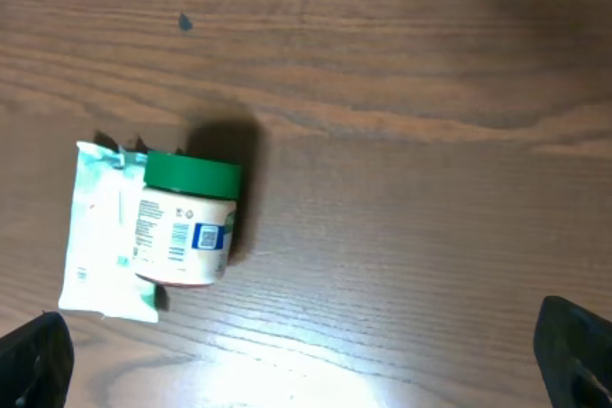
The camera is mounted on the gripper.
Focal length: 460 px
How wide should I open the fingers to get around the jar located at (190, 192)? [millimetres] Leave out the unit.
62
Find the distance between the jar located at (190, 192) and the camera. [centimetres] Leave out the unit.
29.6
